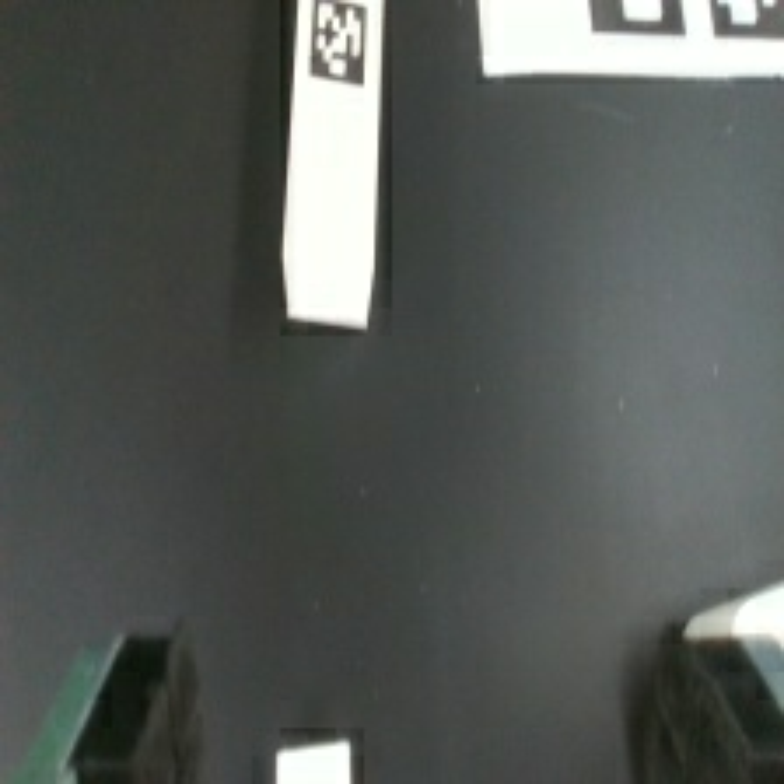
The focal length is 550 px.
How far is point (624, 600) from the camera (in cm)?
20.6
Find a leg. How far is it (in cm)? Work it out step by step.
Pixel: (334, 159)
Endpoints: (290, 161), (377, 165)
Size in the image = sqrt((377 - 290)^2 + (165 - 161)^2) = 87 px
Physical size ≈ 3.1 cm
Depth = focal length * physical size / size in the image = 550 * 3.1 / 87 = 19.6 cm
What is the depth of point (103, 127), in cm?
21.8
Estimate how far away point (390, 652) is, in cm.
19.3
